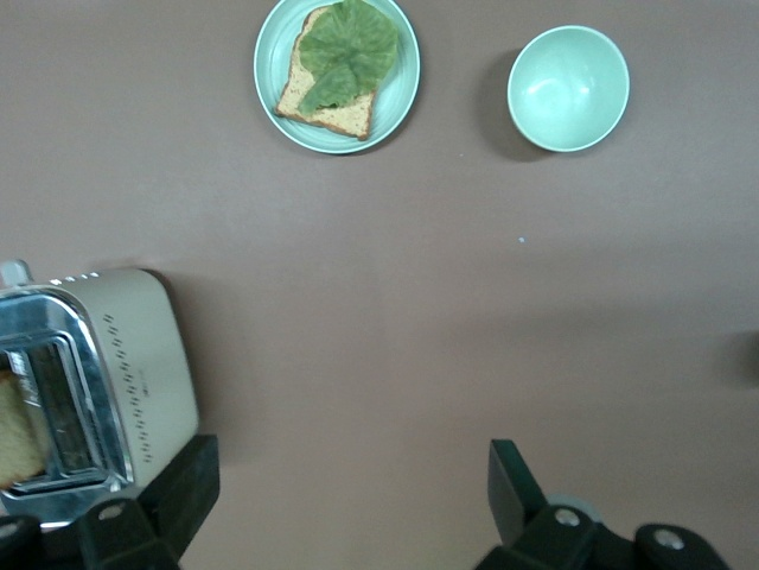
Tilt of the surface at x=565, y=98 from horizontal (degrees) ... 7 degrees
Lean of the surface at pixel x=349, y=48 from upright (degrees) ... 84 degrees
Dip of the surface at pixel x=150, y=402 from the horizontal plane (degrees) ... 90 degrees
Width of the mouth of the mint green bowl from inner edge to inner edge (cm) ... 12 cm
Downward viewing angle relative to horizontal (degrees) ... 81 degrees
